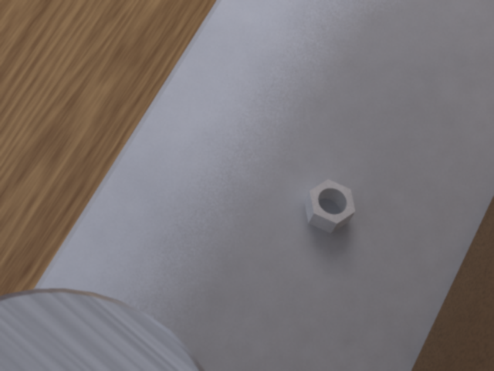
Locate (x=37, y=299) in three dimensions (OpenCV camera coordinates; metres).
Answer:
(-0.049, 0.027, 0.328)

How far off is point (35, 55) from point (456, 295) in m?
0.815

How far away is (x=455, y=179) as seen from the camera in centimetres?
54.0

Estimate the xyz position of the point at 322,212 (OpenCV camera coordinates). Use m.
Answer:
(0.028, 0.010, 0.510)

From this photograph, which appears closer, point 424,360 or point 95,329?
point 95,329

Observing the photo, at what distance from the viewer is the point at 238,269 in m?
0.501

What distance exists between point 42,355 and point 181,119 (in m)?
0.215

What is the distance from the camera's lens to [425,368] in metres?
0.462

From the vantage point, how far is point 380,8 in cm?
57.2

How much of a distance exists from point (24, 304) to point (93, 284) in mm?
159

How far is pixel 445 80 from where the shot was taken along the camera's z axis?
0.562 meters

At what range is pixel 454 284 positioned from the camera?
1.668 ft

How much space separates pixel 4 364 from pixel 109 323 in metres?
0.027

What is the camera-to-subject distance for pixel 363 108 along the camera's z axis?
0.546 meters

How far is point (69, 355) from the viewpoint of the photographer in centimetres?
32.3

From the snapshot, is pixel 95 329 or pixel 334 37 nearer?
pixel 95 329
